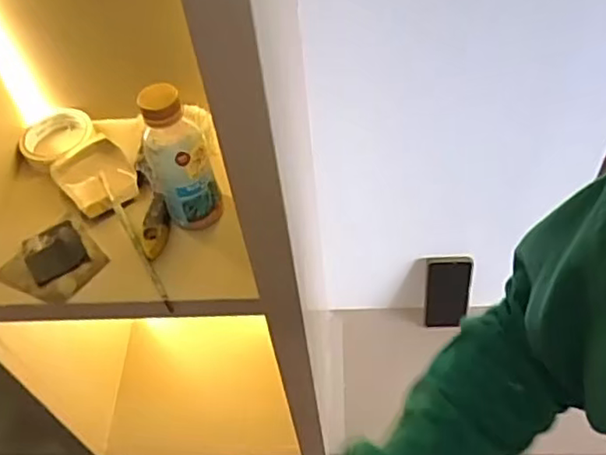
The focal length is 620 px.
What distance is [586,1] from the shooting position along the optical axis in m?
0.679

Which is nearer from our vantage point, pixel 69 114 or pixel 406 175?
pixel 69 114

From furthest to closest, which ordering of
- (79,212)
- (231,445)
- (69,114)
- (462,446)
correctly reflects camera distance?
(231,445)
(69,114)
(79,212)
(462,446)

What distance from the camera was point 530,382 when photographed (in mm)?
449

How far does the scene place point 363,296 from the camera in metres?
1.149

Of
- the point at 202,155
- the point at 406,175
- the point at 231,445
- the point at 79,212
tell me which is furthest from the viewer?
the point at 231,445

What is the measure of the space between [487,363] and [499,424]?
0.143 feet

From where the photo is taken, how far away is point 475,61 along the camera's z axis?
0.733 metres

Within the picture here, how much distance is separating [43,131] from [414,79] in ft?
1.581

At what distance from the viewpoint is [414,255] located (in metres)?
1.055

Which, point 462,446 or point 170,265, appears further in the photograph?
point 170,265

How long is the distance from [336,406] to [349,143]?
530mm

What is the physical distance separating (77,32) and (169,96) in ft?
0.591

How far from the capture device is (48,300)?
0.666 metres

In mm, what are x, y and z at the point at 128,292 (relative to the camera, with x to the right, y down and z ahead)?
(-183, 68, 653)

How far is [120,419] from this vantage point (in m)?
1.001

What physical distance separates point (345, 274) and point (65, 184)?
1.738 feet

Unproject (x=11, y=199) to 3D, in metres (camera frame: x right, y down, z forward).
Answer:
(-0.350, -0.034, 0.747)

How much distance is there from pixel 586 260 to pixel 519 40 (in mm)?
496

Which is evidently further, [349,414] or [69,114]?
[349,414]

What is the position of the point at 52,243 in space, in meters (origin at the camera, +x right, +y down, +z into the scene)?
(-0.278, 0.018, 0.691)

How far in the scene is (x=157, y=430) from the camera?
3.316 ft

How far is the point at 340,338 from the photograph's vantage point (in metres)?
1.175
